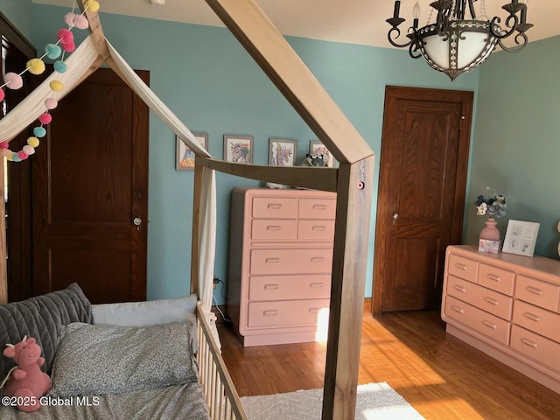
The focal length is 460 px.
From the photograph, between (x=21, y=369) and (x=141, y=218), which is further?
(x=141, y=218)

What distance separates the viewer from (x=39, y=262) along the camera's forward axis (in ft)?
11.5

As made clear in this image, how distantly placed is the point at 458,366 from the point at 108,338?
2434mm

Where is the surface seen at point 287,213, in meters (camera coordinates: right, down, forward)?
(0.06, 0.02, 3.55)

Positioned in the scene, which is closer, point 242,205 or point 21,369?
point 21,369

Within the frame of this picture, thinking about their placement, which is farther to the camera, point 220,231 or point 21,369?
point 220,231

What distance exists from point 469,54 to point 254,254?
6.79 ft

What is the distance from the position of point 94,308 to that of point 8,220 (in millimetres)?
1341

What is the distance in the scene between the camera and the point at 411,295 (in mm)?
4453

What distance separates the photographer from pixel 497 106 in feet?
13.6

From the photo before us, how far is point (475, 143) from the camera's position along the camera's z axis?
4.40 m

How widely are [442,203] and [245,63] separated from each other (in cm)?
226

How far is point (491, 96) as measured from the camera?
4.21 m

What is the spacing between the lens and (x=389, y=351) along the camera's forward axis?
3559mm

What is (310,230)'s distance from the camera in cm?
362

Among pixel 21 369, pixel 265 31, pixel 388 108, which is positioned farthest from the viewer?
pixel 388 108

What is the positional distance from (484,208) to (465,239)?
2.41ft

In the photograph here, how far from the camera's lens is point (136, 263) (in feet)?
12.1

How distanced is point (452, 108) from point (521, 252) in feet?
4.91

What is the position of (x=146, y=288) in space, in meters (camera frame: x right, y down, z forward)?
(-1.09, 0.64, 3.78)

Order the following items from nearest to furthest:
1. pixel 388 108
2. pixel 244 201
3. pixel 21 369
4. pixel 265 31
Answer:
pixel 265 31
pixel 21 369
pixel 244 201
pixel 388 108

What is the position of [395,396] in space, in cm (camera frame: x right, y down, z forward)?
(72, 116, 286)

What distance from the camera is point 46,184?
3.47 m
